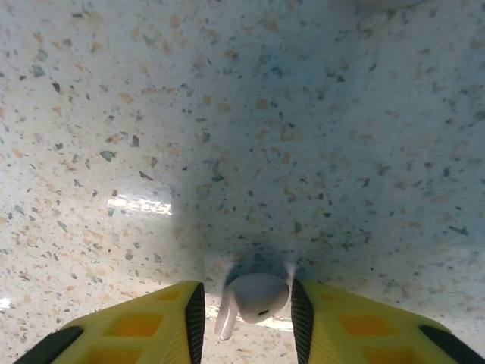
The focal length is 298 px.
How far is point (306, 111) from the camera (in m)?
0.071
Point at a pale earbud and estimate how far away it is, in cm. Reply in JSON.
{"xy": [260, 294], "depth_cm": 8.6}
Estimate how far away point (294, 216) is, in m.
0.082
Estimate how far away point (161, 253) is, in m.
0.095
